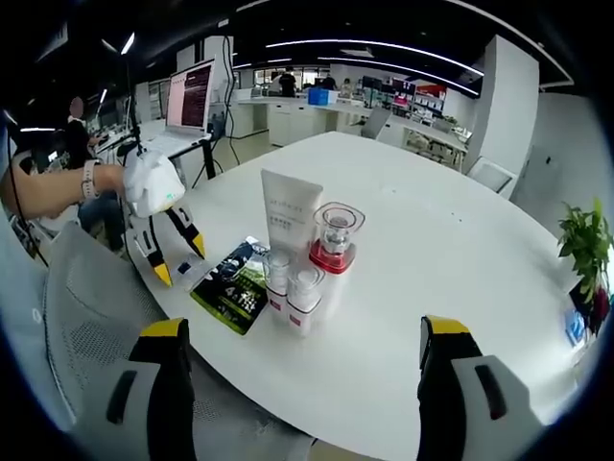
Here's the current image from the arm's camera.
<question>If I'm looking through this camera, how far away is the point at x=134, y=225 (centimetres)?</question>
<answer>About 20.5 cm from the camera.</answer>
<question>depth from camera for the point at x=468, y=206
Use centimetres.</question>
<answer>53.0 cm, roughly.</answer>
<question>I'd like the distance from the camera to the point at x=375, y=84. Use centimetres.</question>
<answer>About 377.4 cm from the camera.</answer>
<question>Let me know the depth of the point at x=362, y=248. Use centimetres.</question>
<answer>The point at x=362, y=248 sits about 36.4 cm away.</answer>
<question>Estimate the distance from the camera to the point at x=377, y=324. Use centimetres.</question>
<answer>It's roughly 24.7 cm from the lens.</answer>
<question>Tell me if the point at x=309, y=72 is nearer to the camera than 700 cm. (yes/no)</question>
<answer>yes</answer>
